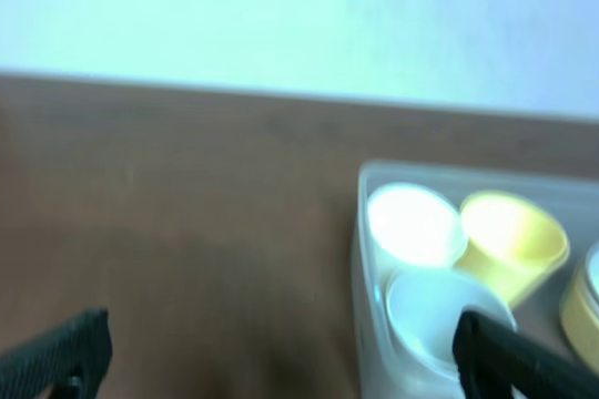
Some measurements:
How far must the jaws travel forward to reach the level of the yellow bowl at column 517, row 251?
About 17.7 centimetres
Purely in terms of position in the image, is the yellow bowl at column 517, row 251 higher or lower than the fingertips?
Higher
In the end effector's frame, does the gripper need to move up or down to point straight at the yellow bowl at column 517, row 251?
Down
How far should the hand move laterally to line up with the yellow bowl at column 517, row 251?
Right: 19.9 centimetres
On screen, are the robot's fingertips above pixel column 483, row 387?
Yes
